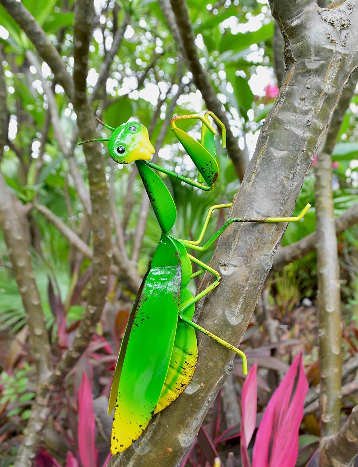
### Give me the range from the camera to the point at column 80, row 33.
69.5 cm.

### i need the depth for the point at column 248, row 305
The camera is 45.2 cm from the point at column 248, row 305.

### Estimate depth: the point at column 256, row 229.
Approximately 45.5 cm.

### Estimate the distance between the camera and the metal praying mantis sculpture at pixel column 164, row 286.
It's roughly 49.9 cm from the lens.

